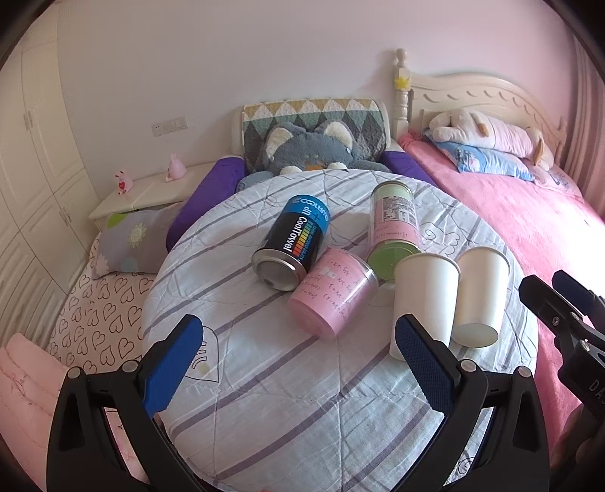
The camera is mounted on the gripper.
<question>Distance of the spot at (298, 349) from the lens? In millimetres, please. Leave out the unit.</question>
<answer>210</answer>
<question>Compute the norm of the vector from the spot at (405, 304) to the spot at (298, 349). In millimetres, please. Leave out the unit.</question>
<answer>108</answer>
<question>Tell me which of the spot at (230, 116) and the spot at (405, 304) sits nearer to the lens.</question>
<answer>spot at (405, 304)</answer>
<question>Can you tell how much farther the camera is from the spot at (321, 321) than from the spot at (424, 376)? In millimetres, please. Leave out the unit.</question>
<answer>112</answer>
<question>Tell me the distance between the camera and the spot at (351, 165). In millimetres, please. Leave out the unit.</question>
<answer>901</answer>
